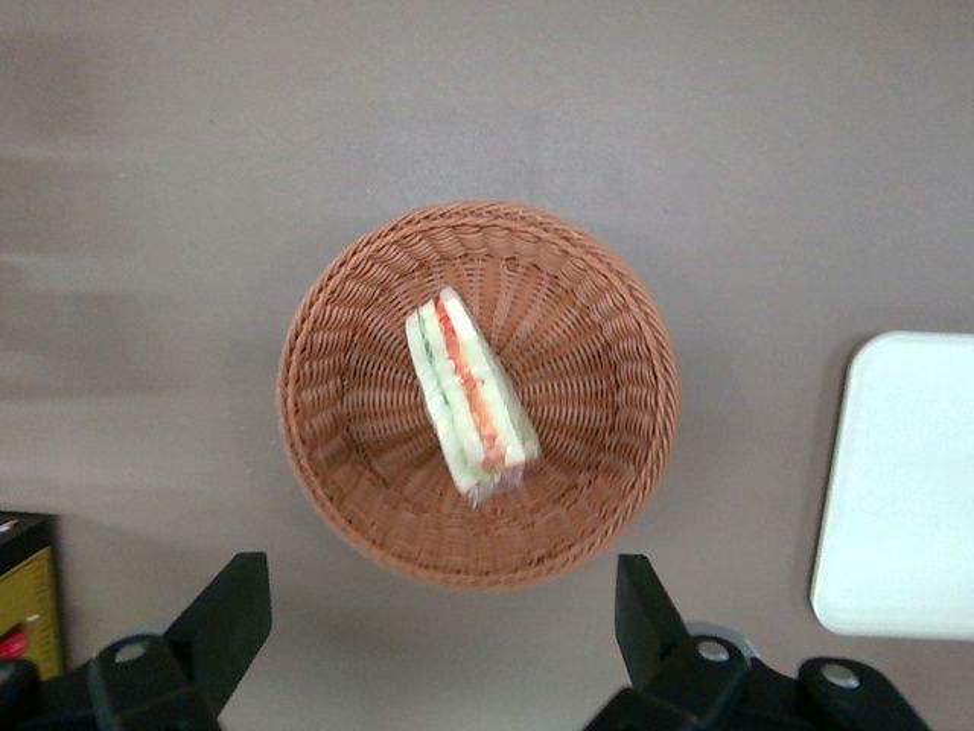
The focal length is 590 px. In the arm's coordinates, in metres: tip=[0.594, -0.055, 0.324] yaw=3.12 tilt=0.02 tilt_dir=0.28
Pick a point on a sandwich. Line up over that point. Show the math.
Sandwich: pixel (464, 401)
Where the gripper would land: (477, 394)
Gap right in the picture ≈ -0.009 m
Gap up in the picture ≈ -0.004 m
Picture right, in the arm's axes = (cos(yaw), sin(yaw)) = (cos(3.12), sin(3.12)) = (-1.000, 0.022)
Picture up, in the arm's axes = (-sin(yaw), cos(yaw)) = (-0.022, -1.000)
Move = gap right * picture right + gap up * picture up = -0.009 * (-1.000, 0.022) + (-0.004) * (-0.022, -1.000) = (0.009, 0.004) m
Target = tip + move = (0.594, -0.055) + (0.009, 0.004) = (0.603, -0.051) m
Distance to move = sqrt(0.009^2 + 0.004^2) = 0.010 m
Lined up already (within 0.02 m)? 0.010 < 0.02, so yes
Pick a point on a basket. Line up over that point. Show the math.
Basket: pixel (341, 457)
Where the gripper would land: (477, 394)
Gap right in the picture ≈ -0.114 m
Gap up in the picture ≈ -0.066 m
Picture right, in the arm's axes = (cos(yaw), sin(yaw)) = (cos(3.12), sin(3.12)) = (-1.000, 0.022)
Picture up, in the arm's axes = (-sin(yaw), cos(yaw)) = (-0.022, -1.000)
Move = gap right * picture right + gap up * picture up = -0.114 * (-1.000, 0.022) + (-0.066) * (-0.022, -1.000) = (0.115, 0.063) m
Target = tip + move = (0.594, -0.055) + (0.115, 0.063) = (0.709, 0.008) m
Distance to move = sqrt(0.115^2 + 0.063^2) = 0.131 m
Lined up already (within 0.02 m)? 0.131 >= 0.02, so no
